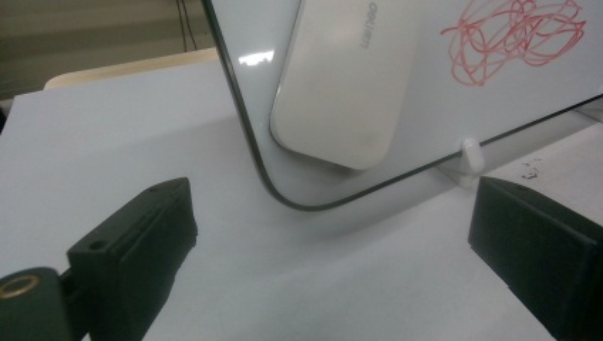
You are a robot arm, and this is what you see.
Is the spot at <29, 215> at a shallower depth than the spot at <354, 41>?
No
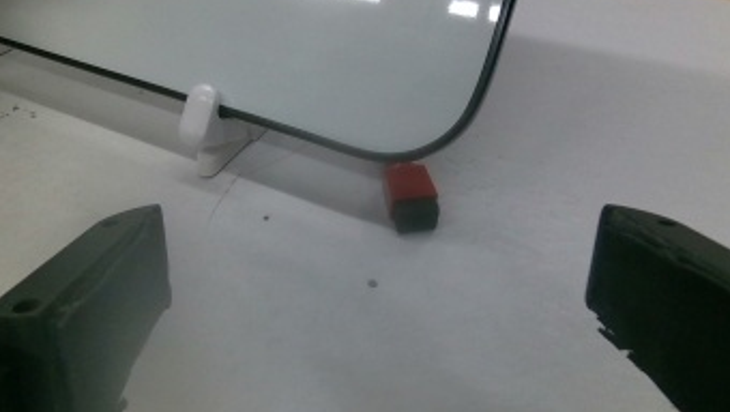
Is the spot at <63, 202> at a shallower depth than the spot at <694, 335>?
No
